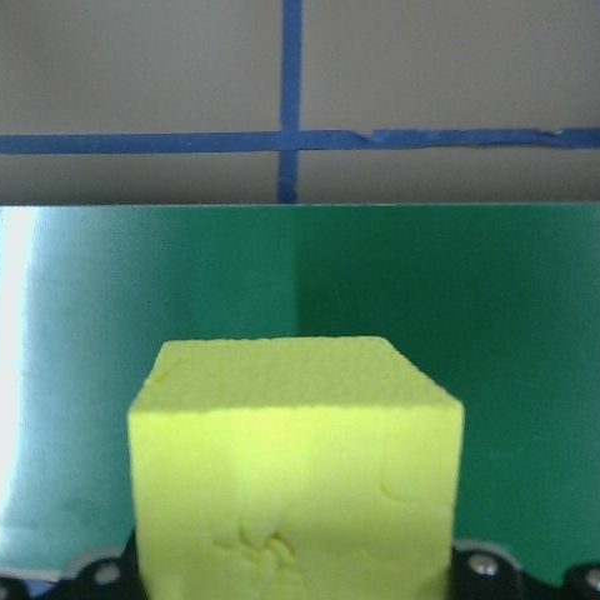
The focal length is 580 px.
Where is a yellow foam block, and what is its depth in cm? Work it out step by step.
Location: (296, 459)
Opposite edges: (133, 468), (458, 468)
Apparent span = 458 - 133 = 325 px
Real span ≈ 6.2 cm
Depth = focal length × real span / apparent span = 580 × 6.2 / 325 = 11.1 cm
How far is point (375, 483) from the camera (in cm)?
11.1
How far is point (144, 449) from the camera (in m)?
0.110
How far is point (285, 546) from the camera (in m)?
0.112
